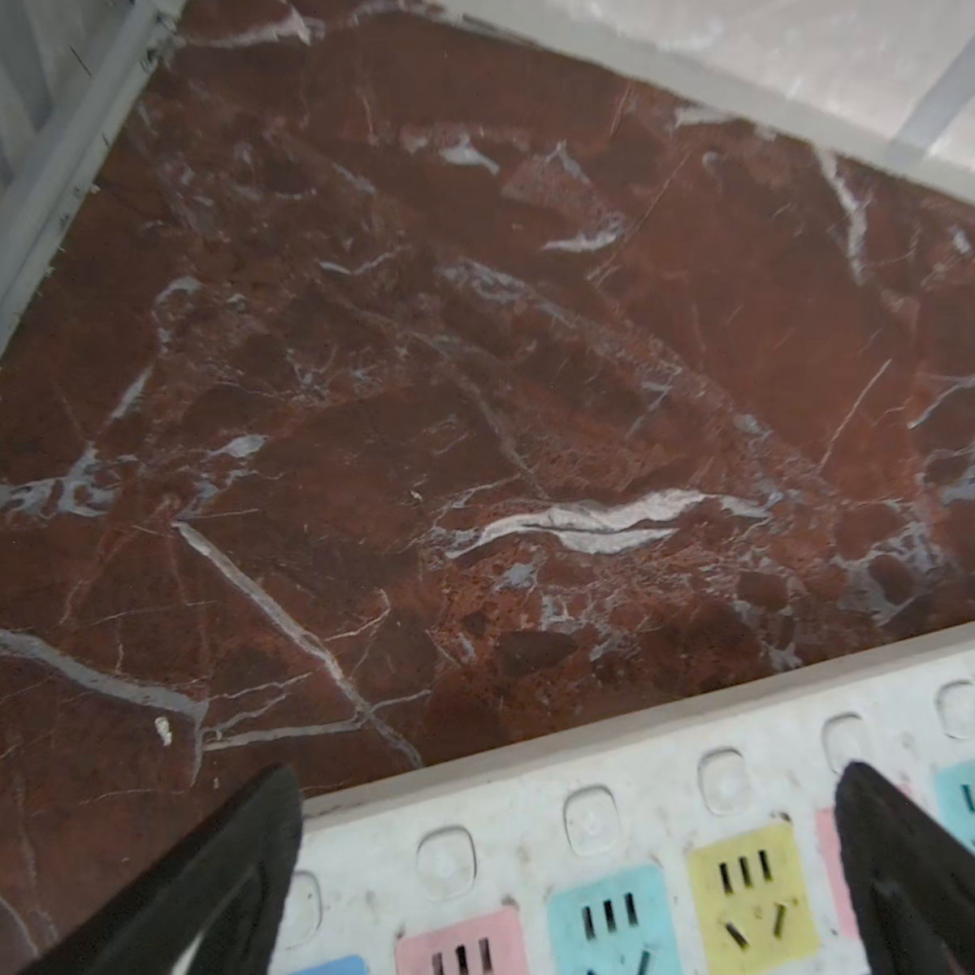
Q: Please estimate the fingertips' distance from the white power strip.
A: 0.085 metres
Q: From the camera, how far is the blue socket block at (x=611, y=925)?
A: 0.160 metres
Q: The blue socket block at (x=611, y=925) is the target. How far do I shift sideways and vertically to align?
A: 0.014 metres right, then 0.092 metres down
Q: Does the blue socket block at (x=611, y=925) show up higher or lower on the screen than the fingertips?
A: lower
